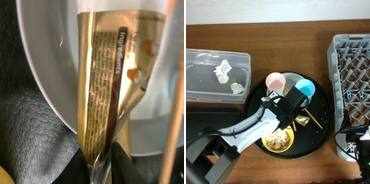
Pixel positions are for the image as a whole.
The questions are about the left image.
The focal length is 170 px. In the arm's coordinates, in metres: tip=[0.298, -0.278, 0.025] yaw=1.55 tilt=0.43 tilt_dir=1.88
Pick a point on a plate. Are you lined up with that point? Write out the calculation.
Plate: at (51, 76)
Going straight down, the gripper lands at: (84, 126)
Error right in the image ~ -0.021 m
Error up in the image ~ 0.042 m
Image right, in the arm's axes = (cos(yaw), sin(yaw)) = (cos(1.55), sin(1.55)) = (0.021, 1.000)
Image up, in the arm's axes = (-sin(yaw), cos(yaw)) = (-1.000, 0.021)
Move = error right * image right + error up * image up = -0.021 * (0.021, 1.000) + 0.042 * (-1.000, 0.021) = (-0.042, -0.020) m
Target = tip + move = (0.298, -0.278) + (-0.042, -0.020) = (0.256, -0.298) m
Distance to move = sqrt((-0.042)**2 + (-0.020)**2) = 0.047 m
Lined up (within 0.02 m)? 0.047 >= 0.02, so no
